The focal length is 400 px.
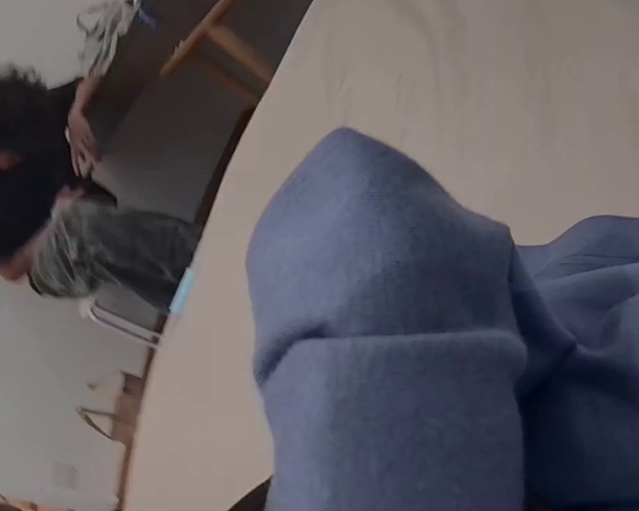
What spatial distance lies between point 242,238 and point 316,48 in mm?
269

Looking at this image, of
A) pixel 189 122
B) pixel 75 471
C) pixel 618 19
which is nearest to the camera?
pixel 618 19

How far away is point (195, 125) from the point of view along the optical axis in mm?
1787

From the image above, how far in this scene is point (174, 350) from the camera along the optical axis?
1.253 ft

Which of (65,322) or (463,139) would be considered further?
(65,322)

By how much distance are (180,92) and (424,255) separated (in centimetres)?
195.7

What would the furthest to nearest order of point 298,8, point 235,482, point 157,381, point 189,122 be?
point 189,122 > point 298,8 > point 157,381 > point 235,482

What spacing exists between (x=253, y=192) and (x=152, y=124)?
1.520m

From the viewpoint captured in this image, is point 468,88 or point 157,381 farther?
point 157,381

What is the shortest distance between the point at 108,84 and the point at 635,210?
1.315 metres

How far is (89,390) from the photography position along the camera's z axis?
1197 mm

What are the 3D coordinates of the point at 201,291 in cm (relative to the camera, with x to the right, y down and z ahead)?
(-11.7, 3.4, 38.4)

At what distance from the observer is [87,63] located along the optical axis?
1257 millimetres

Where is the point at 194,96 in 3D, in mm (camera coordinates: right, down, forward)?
(-612, -756, 1784)

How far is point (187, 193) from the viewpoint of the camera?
1748mm

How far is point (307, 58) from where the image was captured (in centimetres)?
46.5

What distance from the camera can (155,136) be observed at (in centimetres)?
164.9

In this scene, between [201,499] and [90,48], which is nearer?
[201,499]

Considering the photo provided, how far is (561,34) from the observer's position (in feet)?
0.610

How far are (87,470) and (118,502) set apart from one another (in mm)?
186

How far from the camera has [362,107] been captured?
308 millimetres

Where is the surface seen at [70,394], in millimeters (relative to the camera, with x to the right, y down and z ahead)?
(-946, 484, 1266)

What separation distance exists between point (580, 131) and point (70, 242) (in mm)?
952
